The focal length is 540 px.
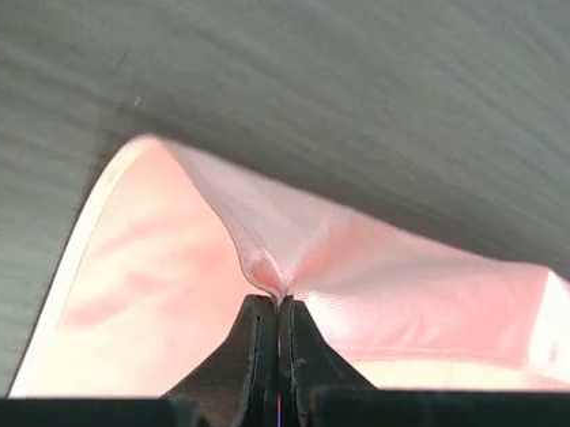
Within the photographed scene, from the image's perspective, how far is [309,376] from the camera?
0.281ft

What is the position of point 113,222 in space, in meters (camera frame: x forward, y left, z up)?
(0.229, 0.074, -0.004)

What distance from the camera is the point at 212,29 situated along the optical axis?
22.8 centimetres

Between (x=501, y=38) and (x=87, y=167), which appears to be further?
(x=501, y=38)

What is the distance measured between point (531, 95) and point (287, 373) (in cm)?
30.9

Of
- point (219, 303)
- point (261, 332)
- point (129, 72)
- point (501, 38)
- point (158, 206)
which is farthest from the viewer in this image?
point (501, 38)

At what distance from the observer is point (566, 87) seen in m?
0.35

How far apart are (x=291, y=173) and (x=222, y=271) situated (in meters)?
0.06

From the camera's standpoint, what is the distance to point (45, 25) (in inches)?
7.77

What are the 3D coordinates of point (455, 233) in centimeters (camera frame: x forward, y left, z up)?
(33.7, -10.8, -1.3)

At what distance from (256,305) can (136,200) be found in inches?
4.66

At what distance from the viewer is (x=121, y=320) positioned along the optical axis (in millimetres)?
244

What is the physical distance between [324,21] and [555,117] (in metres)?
0.19

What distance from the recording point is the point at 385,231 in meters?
0.30

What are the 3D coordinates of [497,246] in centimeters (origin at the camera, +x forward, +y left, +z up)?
(36.2, -14.5, -2.3)

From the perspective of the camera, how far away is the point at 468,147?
32.1 centimetres

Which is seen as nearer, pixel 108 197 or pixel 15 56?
pixel 15 56

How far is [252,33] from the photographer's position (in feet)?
0.78

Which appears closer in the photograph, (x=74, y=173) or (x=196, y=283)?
(x=74, y=173)

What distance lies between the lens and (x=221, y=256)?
0.848 ft

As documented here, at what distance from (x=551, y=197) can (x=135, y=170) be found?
29.3 cm

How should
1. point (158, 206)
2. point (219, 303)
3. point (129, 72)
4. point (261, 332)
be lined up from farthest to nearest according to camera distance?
point (219, 303) → point (158, 206) → point (129, 72) → point (261, 332)
